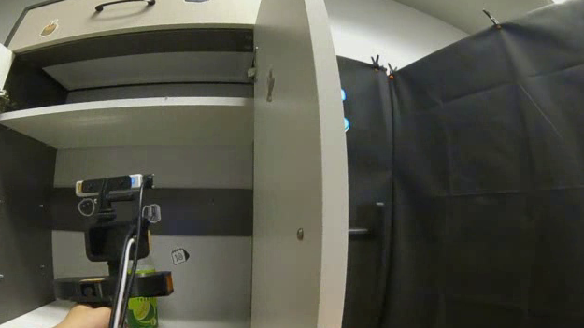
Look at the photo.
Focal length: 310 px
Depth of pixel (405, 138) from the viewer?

124.7 centimetres

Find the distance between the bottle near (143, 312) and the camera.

43.4 centimetres

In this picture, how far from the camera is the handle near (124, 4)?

42.5 centimetres

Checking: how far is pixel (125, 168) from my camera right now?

65.4 centimetres

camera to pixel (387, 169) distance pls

124.0 centimetres

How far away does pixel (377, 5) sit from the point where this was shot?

174.8 centimetres

